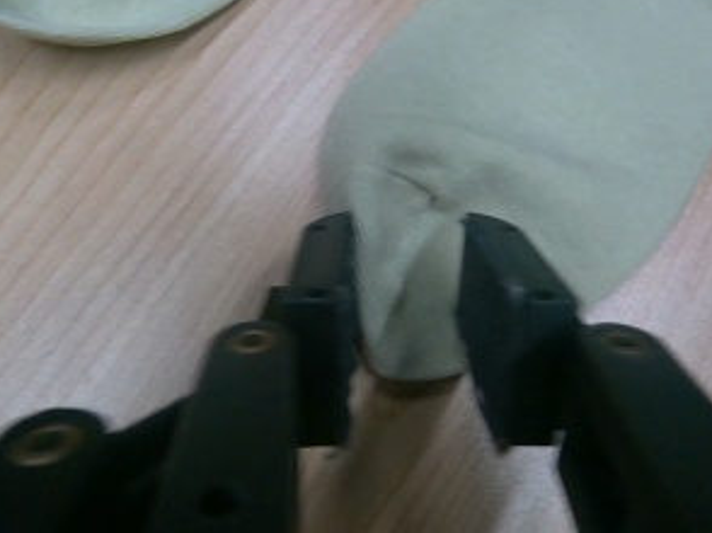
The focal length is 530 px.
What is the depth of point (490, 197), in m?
0.101
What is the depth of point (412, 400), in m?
0.104
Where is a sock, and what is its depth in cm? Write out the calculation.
Position in the image: (534, 112)
Opposite edges: (429, 3), (680, 209)
Size in pixels = √((680 − 429)² + (209 − 3)²) = 325 px
Physical size ≈ 7.9 cm
Distance = focal length × physical size / size in pixels = 530 × 7.9 / 325 = 12.9 cm
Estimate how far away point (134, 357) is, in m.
0.107
